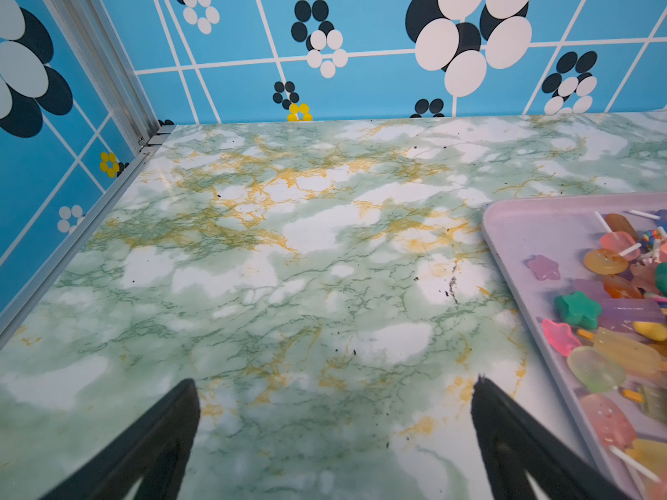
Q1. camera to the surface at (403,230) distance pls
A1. 9.9 inches

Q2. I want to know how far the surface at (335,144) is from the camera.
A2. 13.7 inches

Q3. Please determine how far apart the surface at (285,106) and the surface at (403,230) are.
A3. 10.7 inches

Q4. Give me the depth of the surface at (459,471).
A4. 5.8 inches

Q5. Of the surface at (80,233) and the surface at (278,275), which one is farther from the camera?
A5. the surface at (80,233)

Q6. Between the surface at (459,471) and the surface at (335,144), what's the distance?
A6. 12.2 inches

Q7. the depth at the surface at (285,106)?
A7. 15.9 inches

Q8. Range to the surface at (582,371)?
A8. 6.8 inches

